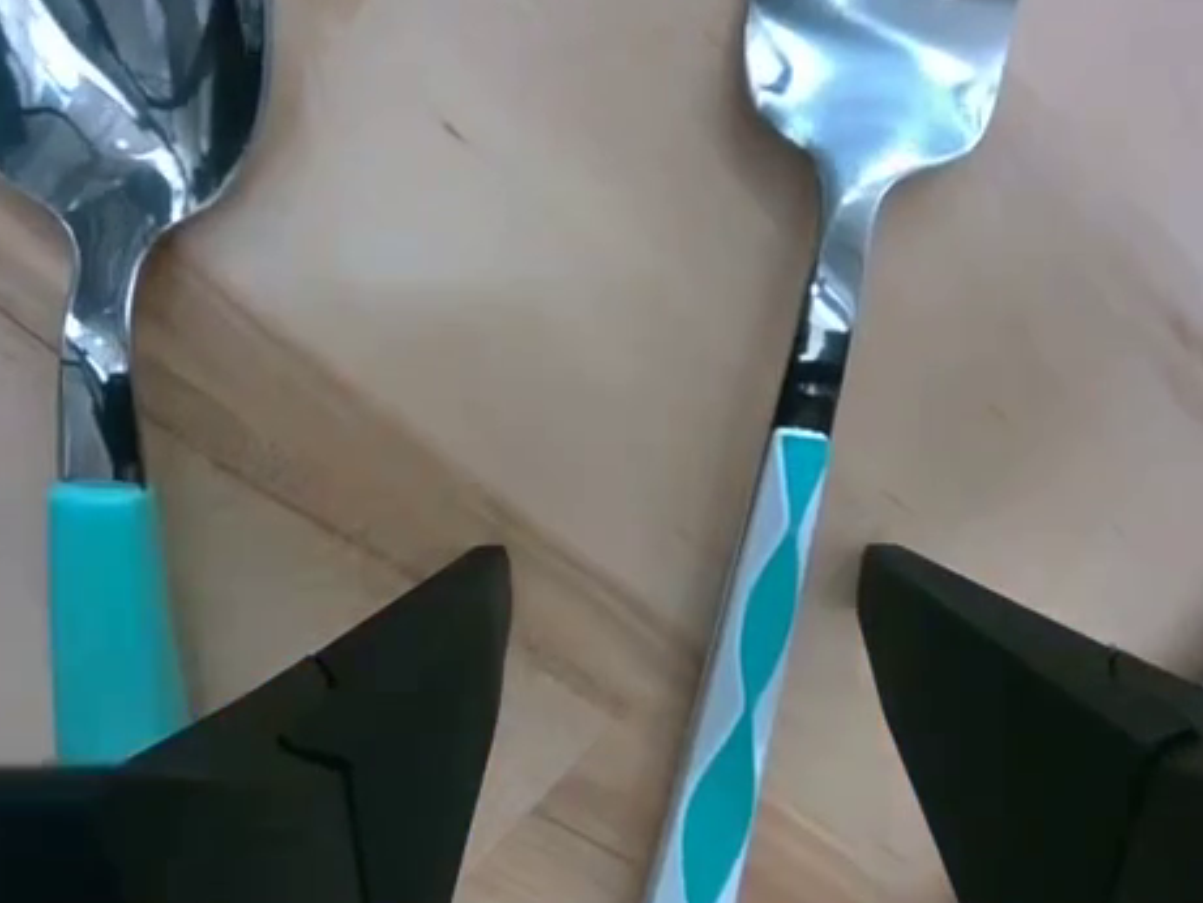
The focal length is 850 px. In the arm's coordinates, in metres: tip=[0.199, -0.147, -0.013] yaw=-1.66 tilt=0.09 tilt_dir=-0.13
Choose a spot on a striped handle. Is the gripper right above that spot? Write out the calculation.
Striped handle: at (797, 507)
Spot straight below the gripper: (707, 594)
Gap right in the picture ≈ 0.010 m
Gap up in the picture ≈ 0.014 m
Picture right, in the arm's axes = (cos(yaw), sin(yaw)) = (cos(-1.66), sin(-1.66)) = (-0.089, -0.996)
Picture up, in the arm's axes = (-sin(yaw), cos(yaw)) = (0.996, -0.089)
Move = gap right · picture right + gap up · picture up = 0.010 · (-0.089, -0.996) + 0.014 · (0.996, -0.089) = (0.013, -0.011) m
Goal = tip + move = (0.199, -0.147) + (0.013, -0.011) = (0.212, -0.158) m
Distance to move = √(0.013² + (-0.011)²) = 0.017 m
Lined up (within 0.02 m)? 0.017 < 0.02, so yes
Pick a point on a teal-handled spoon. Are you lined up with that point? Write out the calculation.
Teal-handled spoon: at (108, 296)
Spot straight below the gripper: (707, 594)
Gap right in the picture ≈ -0.068 m
Gap up in the picture ≈ 0.038 m
Picture right, in the arm's axes = (cos(yaw), sin(yaw)) = (cos(-1.66), sin(-1.66)) = (-0.089, -0.996)
Picture up, in the arm's axes = (-sin(yaw), cos(yaw)) = (0.996, -0.089)
Move = gap right · picture right + gap up · picture up = -0.068 · (-0.089, -0.996) + 0.038 · (0.996, -0.089) = (0.044, 0.064) m
Goal = tip + move = (0.199, -0.147) + (0.044, 0.064) = (0.243, -0.083) m
Distance to move = √(0.044² + 0.064²) = 0.078 m
Lined up (within 0.02 m)? 0.078 ≥ 0.02, so no
